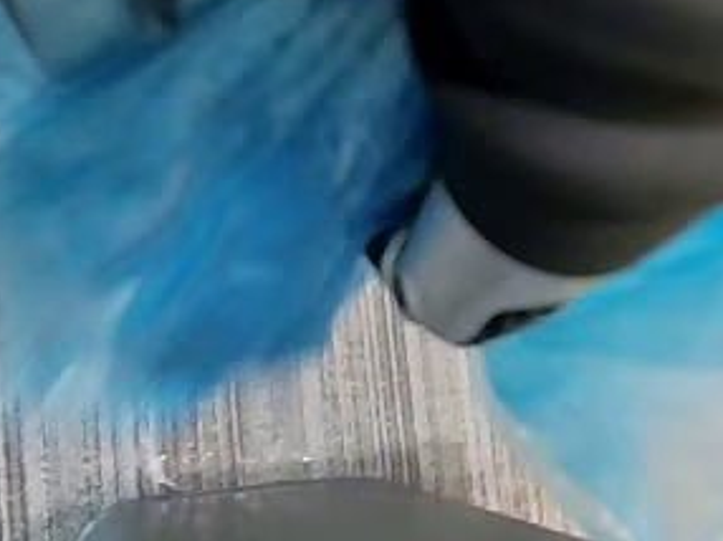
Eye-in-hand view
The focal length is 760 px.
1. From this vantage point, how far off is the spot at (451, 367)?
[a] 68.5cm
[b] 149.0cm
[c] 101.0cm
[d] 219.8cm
[a]
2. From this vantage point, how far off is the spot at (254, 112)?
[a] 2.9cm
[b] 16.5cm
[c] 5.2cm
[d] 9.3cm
[d]
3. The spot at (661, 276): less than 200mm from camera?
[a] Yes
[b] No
[a]
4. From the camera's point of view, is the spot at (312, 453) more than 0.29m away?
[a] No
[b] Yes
[b]
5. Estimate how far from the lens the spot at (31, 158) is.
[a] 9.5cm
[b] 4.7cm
[a]
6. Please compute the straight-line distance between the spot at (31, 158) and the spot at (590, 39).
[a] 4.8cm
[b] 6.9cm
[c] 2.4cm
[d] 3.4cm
[b]
